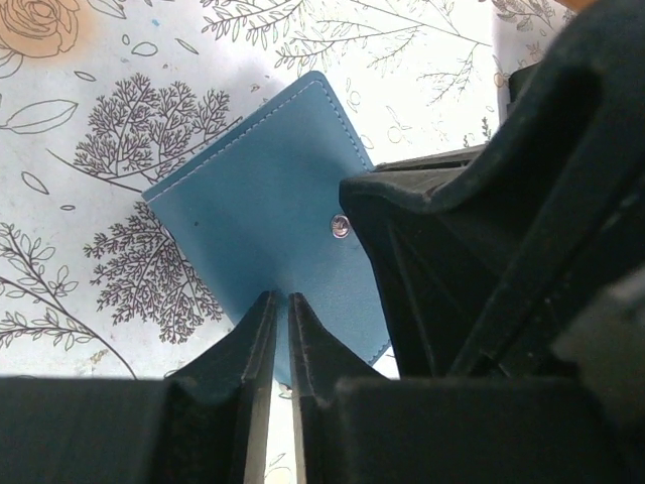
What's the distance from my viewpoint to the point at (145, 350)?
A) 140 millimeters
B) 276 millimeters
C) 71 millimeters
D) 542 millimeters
A) 140 millimeters
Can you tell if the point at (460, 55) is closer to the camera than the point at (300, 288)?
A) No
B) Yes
A) No
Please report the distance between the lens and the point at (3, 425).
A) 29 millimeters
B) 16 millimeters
A) 29 millimeters
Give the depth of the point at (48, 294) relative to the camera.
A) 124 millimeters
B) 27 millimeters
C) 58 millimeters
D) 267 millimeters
A) 124 millimeters
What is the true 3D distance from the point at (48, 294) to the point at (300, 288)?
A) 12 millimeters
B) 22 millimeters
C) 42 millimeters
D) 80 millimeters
D) 80 millimeters
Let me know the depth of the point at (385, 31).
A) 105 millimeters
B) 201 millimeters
B) 201 millimeters
